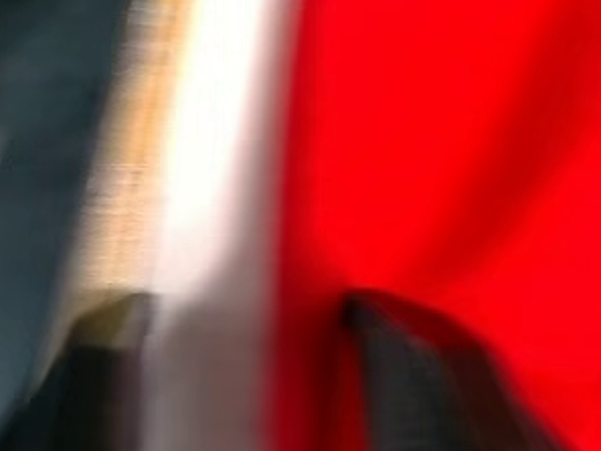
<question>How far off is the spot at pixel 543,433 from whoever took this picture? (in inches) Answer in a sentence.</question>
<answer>The z-distance from the camera to the spot at pixel 543,433 is 2.9 in.</answer>
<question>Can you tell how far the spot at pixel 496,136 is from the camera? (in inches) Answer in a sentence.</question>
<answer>In camera coordinates, the spot at pixel 496,136 has a depth of 4.3 in.</answer>
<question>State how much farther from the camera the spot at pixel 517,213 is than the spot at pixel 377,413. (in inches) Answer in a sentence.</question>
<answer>The depth of the spot at pixel 517,213 exceeds that of the spot at pixel 377,413 by 0.8 in.</answer>
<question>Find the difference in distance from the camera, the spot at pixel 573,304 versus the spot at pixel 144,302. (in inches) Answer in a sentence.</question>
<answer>Behind the spot at pixel 144,302, at a greater camera distance, sits the spot at pixel 573,304, by 0.8 in.</answer>
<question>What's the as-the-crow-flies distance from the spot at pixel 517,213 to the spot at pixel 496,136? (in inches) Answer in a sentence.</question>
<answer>The distance of the spot at pixel 517,213 from the spot at pixel 496,136 is about 0.4 in.</answer>
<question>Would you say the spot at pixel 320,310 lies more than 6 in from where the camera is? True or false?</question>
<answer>false</answer>
